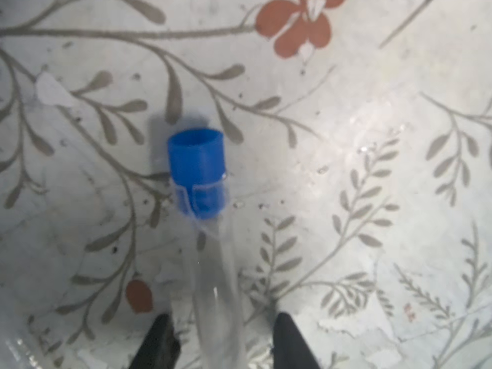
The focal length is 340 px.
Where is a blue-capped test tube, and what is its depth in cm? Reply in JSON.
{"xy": [213, 282], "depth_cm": 8.8}
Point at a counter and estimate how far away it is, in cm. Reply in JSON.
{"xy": [468, 154], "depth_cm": 8.7}
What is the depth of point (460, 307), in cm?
10.2
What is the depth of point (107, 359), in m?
0.099
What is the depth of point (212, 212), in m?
0.077
